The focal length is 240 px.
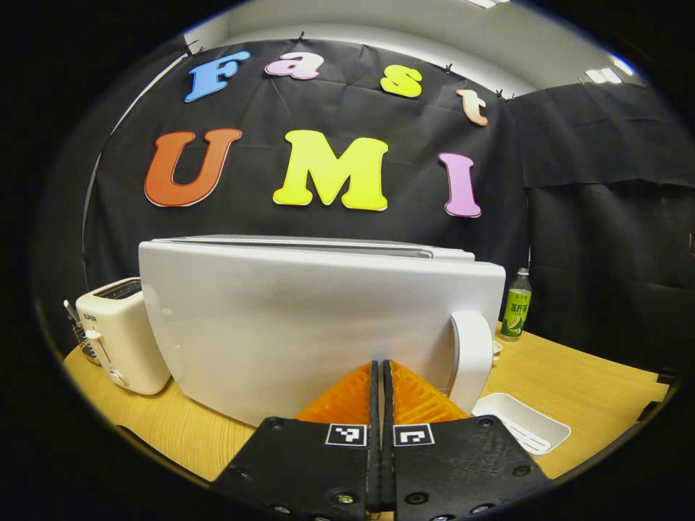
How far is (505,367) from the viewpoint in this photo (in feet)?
1.053

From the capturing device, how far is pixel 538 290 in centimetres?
75.0

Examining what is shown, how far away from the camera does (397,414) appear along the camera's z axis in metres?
0.077

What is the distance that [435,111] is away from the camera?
0.730m

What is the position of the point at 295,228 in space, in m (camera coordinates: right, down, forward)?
(-0.152, -0.103, 0.646)

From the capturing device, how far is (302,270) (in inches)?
4.92

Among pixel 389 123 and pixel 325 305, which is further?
pixel 389 123

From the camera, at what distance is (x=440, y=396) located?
88mm

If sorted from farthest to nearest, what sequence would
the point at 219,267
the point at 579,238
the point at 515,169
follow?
1. the point at 515,169
2. the point at 579,238
3. the point at 219,267

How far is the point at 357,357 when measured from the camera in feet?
0.424

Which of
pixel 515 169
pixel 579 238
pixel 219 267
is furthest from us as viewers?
pixel 515 169

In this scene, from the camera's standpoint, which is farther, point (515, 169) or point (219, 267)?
point (515, 169)

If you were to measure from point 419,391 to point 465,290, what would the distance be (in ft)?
0.243

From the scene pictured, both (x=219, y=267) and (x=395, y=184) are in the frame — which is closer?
(x=219, y=267)

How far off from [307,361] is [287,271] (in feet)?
0.207

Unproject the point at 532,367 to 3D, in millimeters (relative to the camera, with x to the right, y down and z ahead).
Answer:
(345, 241, 292)

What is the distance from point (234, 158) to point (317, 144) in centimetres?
26.9

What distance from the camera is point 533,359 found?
32.0 centimetres

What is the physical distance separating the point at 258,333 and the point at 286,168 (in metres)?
0.635

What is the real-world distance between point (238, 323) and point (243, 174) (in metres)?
0.632

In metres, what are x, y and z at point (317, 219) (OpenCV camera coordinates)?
(-0.089, -0.133, 0.657)

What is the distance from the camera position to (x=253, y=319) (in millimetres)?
126

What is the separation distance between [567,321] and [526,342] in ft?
1.588
